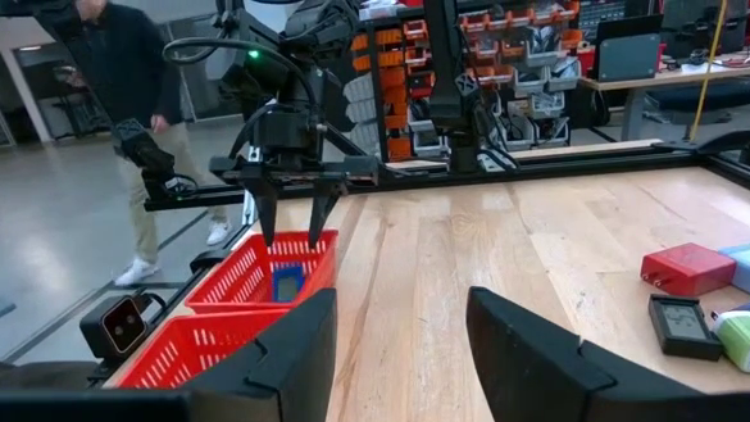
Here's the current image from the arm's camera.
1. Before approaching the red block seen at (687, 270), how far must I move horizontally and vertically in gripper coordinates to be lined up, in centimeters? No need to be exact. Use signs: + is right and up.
(28, -10)
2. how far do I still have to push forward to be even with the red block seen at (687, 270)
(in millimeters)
235
